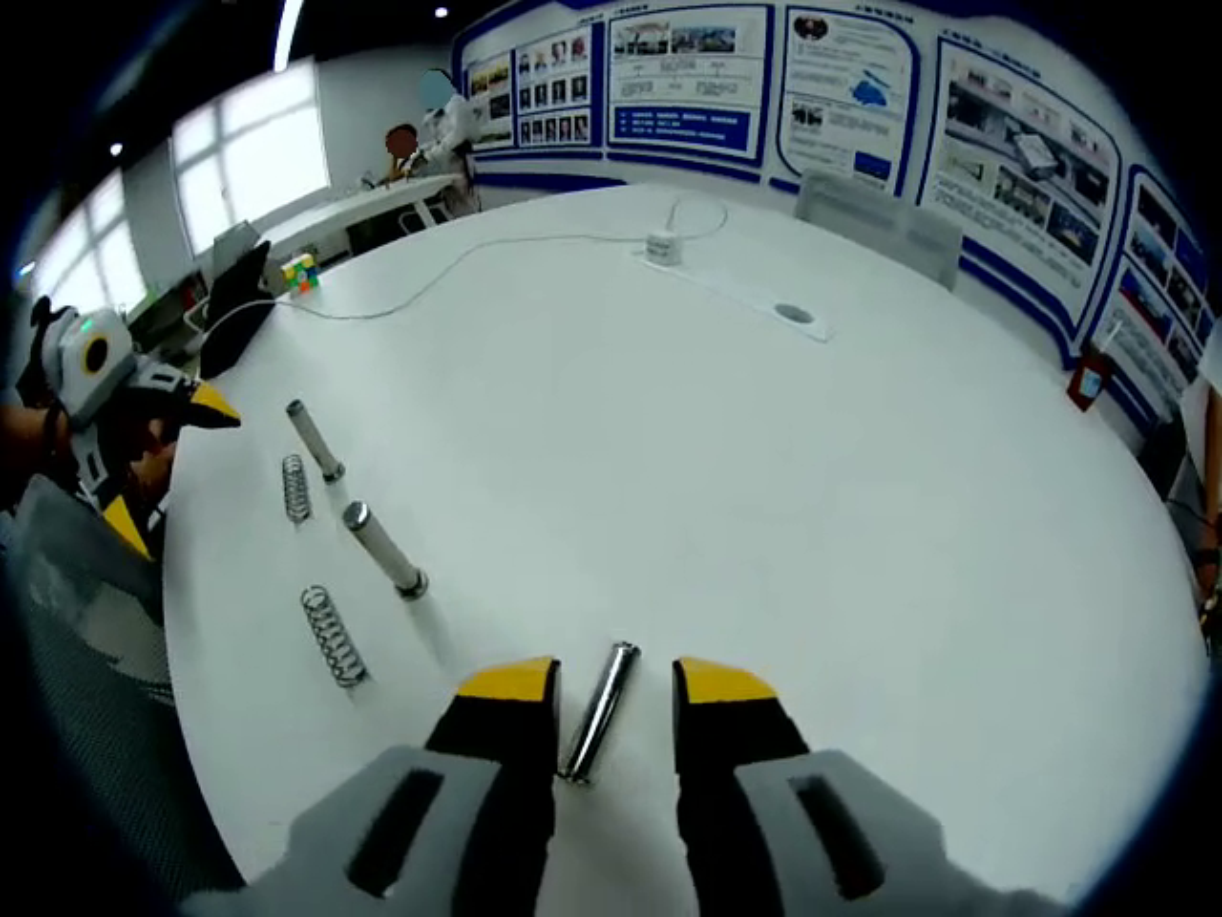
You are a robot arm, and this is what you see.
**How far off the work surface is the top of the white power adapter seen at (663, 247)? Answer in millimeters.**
39 mm

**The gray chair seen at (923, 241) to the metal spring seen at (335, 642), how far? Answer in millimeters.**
1145 mm

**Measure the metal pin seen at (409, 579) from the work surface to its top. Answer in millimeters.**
59 mm

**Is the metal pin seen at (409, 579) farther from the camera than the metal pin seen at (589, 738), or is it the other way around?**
the metal pin seen at (409, 579)

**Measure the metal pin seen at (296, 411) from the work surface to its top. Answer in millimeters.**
56 mm

